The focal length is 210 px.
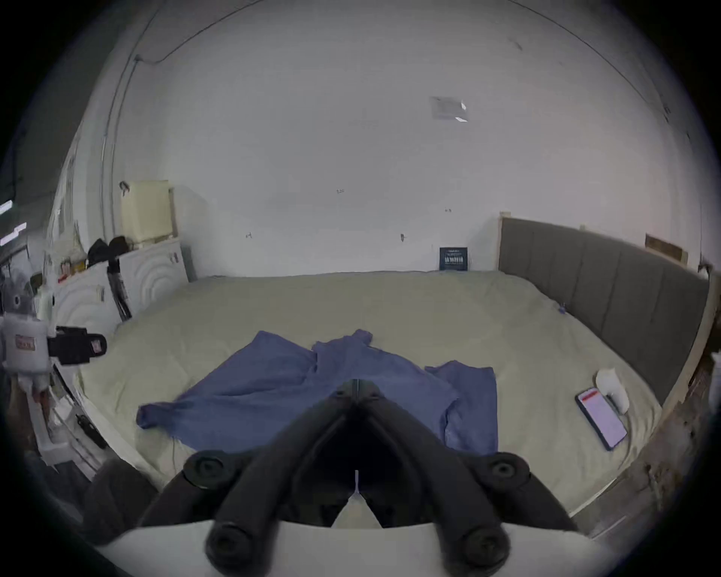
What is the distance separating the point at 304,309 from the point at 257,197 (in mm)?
887

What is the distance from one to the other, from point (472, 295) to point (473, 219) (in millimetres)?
586

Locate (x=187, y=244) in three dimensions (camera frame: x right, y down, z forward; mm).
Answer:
(-1377, -357, 1319)

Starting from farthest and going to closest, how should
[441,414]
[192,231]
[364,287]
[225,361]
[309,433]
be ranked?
[192,231] > [364,287] > [225,361] > [441,414] > [309,433]

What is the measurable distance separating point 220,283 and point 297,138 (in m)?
1.00

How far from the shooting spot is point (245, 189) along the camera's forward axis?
1.15 m

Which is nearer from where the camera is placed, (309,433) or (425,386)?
(309,433)

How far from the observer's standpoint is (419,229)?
3.775 feet

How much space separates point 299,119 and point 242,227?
77.5 cm

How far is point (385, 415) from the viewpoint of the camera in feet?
0.24

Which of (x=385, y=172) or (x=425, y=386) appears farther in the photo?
(x=385, y=172)

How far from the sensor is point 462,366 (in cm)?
41.6

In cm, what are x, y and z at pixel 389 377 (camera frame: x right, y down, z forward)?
(5.8, 17.5, 39.9)

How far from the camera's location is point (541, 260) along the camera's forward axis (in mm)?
663

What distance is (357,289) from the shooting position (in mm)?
924

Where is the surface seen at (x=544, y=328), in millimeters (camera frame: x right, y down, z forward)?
(533, 114, 462)

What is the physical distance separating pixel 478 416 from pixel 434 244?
1.03 m

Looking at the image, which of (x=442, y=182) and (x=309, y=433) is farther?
(x=442, y=182)

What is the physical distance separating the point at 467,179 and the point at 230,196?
4.868 feet

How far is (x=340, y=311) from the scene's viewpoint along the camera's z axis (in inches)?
28.53

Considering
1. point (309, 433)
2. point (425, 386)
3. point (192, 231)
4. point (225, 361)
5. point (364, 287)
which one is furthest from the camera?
point (192, 231)

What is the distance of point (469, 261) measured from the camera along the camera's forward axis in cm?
117.3

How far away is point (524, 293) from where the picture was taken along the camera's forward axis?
0.68 metres
